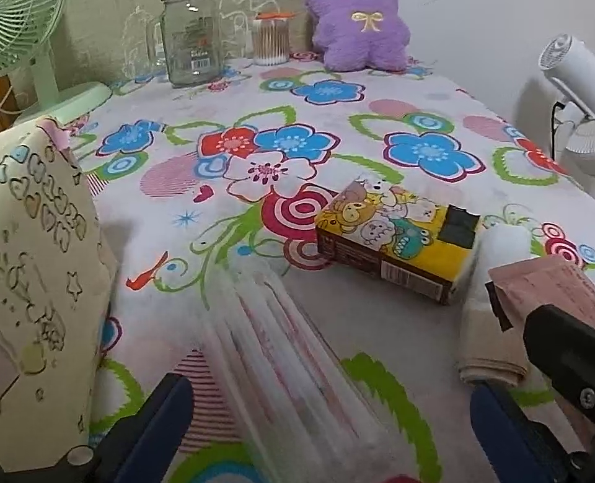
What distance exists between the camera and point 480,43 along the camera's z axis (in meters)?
0.605

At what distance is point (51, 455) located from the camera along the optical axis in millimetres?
92

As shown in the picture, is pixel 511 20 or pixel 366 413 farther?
pixel 511 20

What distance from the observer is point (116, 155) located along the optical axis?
0.329 m

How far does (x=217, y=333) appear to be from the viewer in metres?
0.154

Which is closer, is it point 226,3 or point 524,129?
point 226,3

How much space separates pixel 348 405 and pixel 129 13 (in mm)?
660

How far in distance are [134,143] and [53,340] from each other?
27.4 cm

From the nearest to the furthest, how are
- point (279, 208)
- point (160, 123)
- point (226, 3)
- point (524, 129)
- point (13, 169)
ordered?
point (13, 169), point (279, 208), point (160, 123), point (226, 3), point (524, 129)

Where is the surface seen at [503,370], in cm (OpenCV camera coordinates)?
(8.3, 5.1, 13.2)

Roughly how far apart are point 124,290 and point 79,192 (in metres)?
0.060

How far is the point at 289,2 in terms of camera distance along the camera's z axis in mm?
543

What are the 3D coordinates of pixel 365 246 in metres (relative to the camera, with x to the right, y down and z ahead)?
(0.032, 0.002, 0.175)

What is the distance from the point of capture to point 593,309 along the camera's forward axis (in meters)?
0.100

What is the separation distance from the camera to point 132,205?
0.257m

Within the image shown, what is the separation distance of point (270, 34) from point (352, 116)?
0.254 metres

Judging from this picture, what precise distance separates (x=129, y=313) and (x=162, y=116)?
0.285 metres

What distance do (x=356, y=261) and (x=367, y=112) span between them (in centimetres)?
22.4

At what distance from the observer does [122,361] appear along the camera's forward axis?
15.8cm

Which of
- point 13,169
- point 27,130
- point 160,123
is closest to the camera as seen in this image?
point 13,169

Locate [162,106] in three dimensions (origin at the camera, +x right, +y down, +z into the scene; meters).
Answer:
(-0.165, -0.165, 0.423)

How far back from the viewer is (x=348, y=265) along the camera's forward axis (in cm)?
19.3

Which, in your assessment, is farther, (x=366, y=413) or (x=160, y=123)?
(x=160, y=123)
